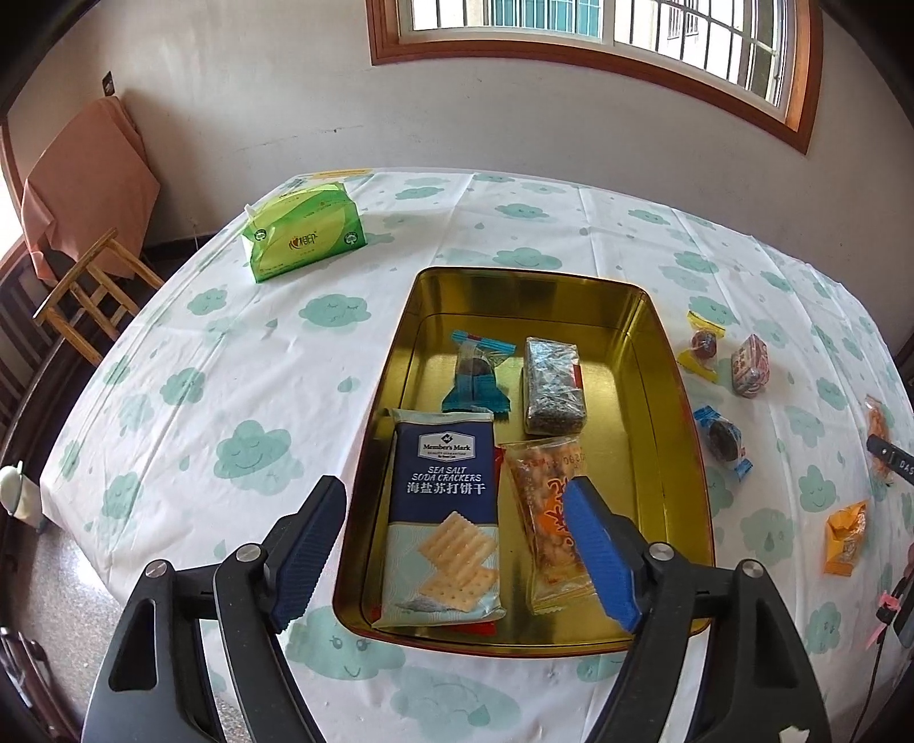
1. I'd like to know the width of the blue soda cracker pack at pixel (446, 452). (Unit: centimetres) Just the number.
5.2
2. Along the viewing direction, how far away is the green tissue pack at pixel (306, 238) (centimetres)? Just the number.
32.3
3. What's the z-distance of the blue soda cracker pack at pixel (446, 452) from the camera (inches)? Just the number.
7.2
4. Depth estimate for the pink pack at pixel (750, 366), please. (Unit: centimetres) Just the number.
21.7
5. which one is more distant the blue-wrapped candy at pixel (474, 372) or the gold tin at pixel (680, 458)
blue-wrapped candy
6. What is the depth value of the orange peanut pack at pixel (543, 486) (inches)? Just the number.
7.1
